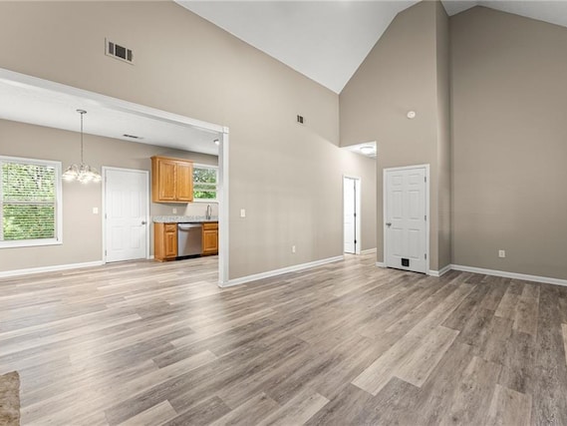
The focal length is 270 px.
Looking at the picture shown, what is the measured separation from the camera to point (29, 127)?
17.0 feet

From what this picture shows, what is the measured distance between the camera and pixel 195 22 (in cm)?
386

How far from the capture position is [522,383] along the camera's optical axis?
192 centimetres

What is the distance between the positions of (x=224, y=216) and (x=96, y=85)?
2242 millimetres

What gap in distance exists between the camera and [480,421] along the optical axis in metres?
1.58

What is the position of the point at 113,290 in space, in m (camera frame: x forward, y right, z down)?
(4.05, -2.54, 1.16)

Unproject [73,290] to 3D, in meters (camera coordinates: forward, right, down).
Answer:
(4.03, -3.13, 1.15)

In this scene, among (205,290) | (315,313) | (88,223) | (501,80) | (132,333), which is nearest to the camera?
(132,333)

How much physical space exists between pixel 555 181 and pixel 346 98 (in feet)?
13.2

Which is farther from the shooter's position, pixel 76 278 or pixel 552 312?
pixel 76 278

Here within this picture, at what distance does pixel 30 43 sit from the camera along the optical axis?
2.60 metres

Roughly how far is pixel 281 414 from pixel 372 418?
20.6 inches

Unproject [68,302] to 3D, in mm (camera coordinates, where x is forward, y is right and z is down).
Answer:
(3504, -2783, 1156)

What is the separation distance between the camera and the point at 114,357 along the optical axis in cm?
222

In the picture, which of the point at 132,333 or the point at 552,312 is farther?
the point at 552,312

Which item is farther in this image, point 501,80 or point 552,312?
point 501,80

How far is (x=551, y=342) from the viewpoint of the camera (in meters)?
2.52

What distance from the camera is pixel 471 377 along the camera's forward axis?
1.99 metres

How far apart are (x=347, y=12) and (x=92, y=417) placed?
6079 mm

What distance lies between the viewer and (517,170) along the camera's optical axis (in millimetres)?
4816

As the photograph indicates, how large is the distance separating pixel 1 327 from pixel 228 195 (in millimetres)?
2919

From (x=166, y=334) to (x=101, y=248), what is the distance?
4522mm

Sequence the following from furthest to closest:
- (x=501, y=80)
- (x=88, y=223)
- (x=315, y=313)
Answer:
(x=88, y=223) > (x=501, y=80) > (x=315, y=313)
